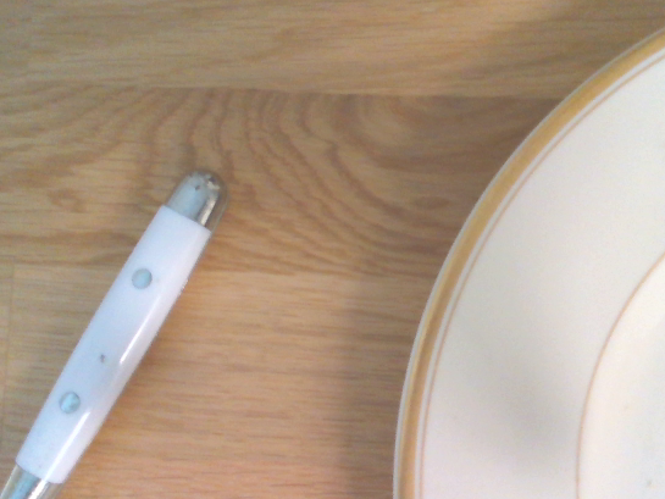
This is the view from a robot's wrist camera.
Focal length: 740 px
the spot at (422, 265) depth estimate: 19.4 cm.
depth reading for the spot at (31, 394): 19.4 cm.
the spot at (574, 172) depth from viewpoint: 17.8 cm.
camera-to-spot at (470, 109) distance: 19.7 cm.
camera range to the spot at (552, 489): 17.5 cm.
